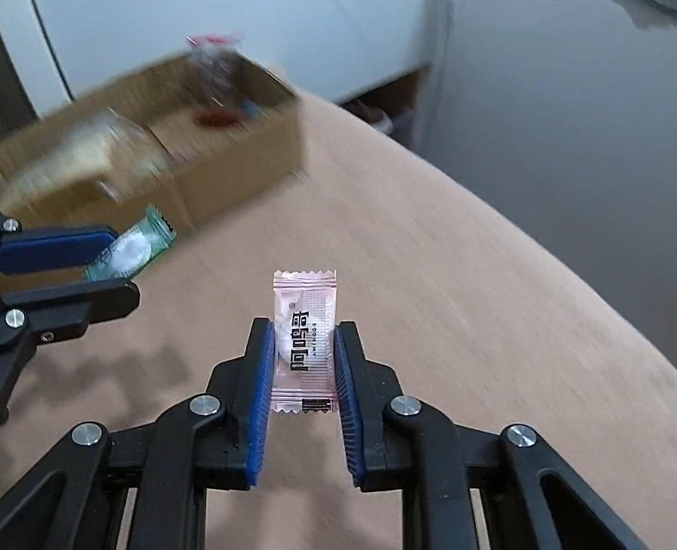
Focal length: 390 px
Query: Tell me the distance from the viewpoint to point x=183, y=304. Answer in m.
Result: 0.222 m
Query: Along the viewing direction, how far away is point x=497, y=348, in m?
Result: 0.206 m
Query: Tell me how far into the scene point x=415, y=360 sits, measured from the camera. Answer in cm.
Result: 20.5 cm
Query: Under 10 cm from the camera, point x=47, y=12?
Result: no
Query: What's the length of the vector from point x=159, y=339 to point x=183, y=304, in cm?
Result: 2.7 cm
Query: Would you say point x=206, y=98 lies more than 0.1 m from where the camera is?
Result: yes
